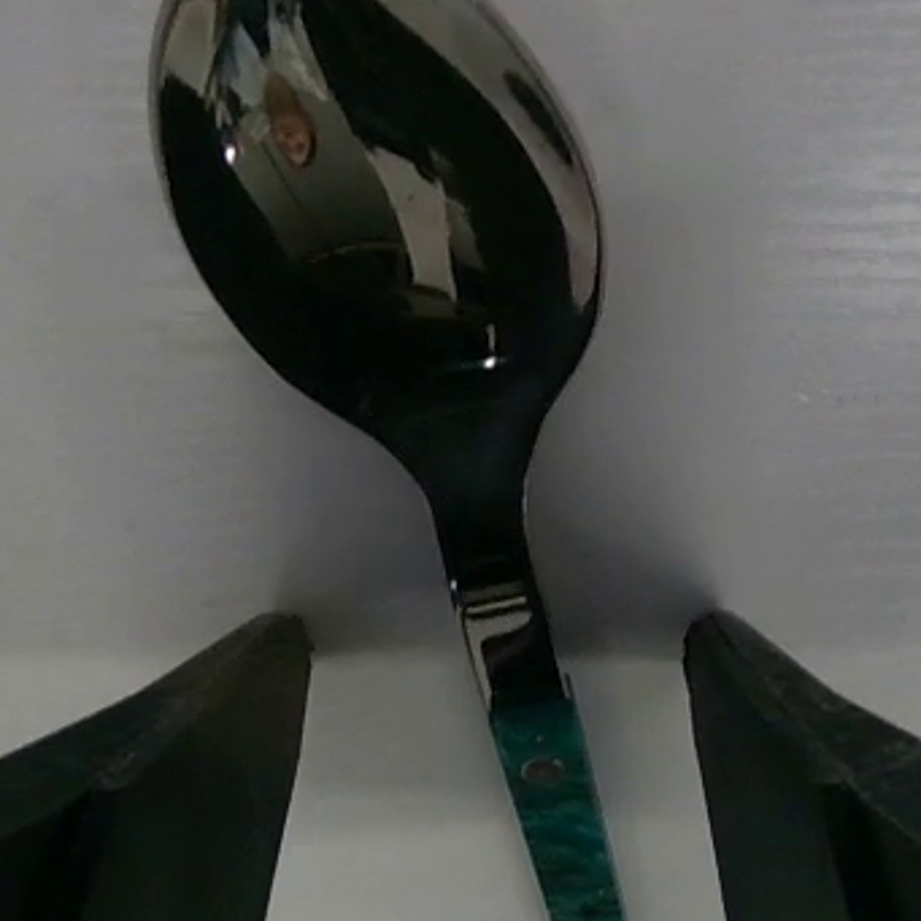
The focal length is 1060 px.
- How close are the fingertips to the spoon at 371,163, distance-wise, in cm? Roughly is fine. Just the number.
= 7
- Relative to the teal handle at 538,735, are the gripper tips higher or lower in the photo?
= higher
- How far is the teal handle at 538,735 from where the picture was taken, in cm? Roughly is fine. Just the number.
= 15
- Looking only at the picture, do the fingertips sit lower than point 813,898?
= no
